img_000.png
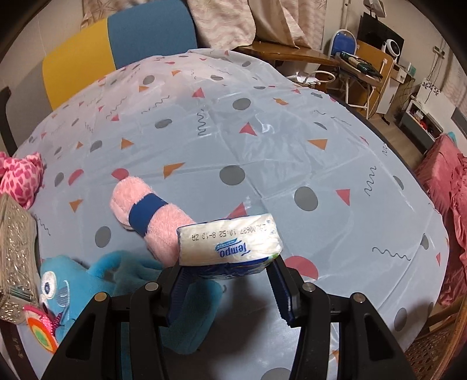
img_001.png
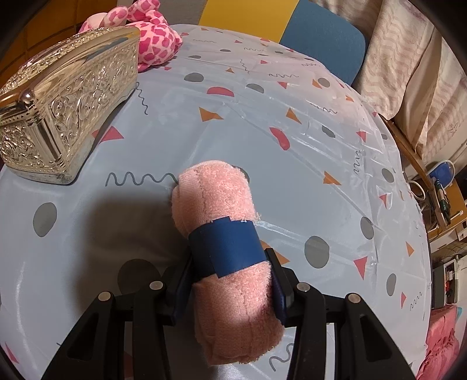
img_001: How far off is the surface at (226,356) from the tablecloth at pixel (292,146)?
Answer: 21.6 cm
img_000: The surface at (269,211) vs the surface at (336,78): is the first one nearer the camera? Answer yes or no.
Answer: Yes
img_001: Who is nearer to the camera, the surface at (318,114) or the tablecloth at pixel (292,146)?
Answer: The tablecloth at pixel (292,146)
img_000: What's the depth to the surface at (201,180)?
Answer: 21.3 cm
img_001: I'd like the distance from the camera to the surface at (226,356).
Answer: 6.6 cm
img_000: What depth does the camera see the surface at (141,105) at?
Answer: 29.6 cm
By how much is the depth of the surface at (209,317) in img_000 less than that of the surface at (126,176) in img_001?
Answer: 2.4 cm
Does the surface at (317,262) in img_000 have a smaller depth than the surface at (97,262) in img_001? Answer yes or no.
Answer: No
